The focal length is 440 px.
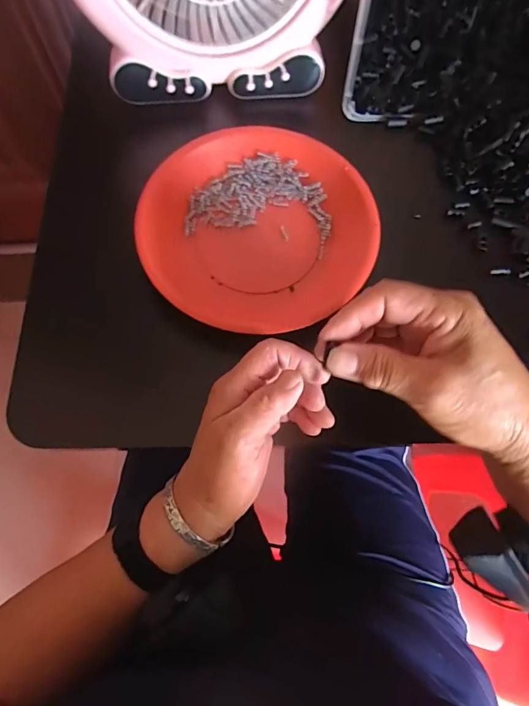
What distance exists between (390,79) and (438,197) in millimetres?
126

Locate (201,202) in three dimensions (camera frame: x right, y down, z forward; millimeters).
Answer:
(-56, -134, 391)

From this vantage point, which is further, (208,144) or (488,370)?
(208,144)

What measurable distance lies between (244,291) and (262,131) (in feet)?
0.495

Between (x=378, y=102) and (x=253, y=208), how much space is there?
6.62 inches

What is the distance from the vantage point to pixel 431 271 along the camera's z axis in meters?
0.368

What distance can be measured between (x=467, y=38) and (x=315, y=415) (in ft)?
1.396

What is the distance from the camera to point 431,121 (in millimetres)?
421

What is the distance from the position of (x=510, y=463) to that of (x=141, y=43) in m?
0.430

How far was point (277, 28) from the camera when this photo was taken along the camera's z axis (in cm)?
38.5

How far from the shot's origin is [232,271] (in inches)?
14.77

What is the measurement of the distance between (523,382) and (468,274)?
6.71 inches

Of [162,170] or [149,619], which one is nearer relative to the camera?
[149,619]

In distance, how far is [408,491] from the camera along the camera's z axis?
0.507 m

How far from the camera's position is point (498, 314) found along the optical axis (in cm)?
36.5

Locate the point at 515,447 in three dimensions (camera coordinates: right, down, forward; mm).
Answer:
(132, 50, 230)

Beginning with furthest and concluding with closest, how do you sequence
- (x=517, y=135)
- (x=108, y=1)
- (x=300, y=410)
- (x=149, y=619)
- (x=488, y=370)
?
(x=517, y=135) → (x=108, y=1) → (x=300, y=410) → (x=149, y=619) → (x=488, y=370)

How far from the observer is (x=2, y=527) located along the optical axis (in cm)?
128.5

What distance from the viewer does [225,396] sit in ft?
0.868

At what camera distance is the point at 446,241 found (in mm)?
387

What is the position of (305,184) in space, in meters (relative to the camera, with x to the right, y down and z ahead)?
(0.037, -0.152, 0.397)

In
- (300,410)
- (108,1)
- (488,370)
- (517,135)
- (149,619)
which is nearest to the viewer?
(488,370)

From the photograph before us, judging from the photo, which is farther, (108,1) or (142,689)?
(108,1)
